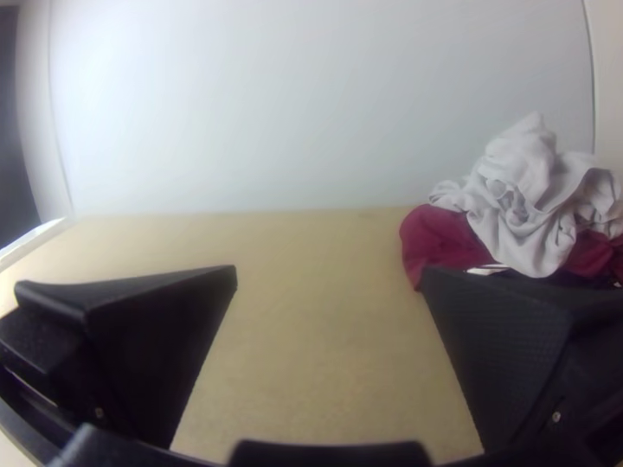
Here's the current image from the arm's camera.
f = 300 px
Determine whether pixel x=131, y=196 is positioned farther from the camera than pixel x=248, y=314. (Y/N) Y.
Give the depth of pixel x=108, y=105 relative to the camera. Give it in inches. Approx. 29.5 in.
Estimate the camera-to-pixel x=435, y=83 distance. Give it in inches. Approx. 20.6 in.
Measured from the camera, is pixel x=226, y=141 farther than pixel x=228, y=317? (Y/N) Y.
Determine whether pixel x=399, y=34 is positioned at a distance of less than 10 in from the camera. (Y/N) N.
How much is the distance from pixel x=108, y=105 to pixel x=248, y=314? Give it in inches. Approx. 35.1 in.
